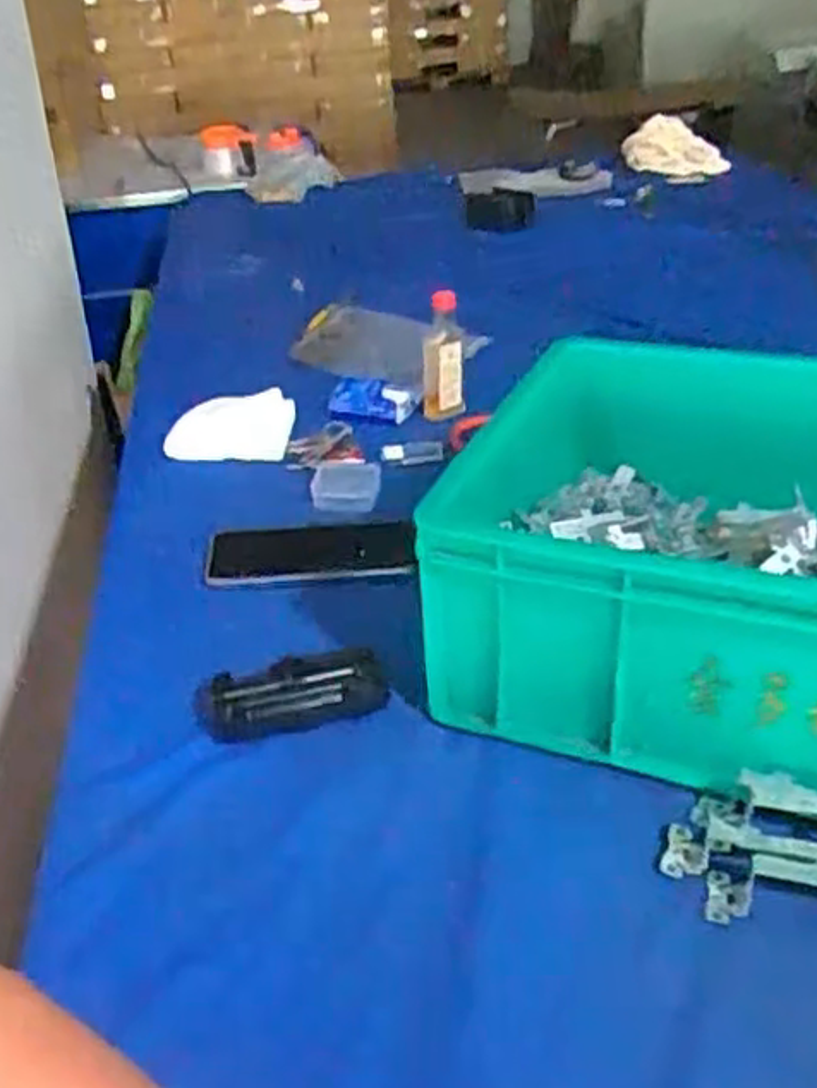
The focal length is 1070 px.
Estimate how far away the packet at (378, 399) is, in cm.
106.4
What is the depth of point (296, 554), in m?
0.827
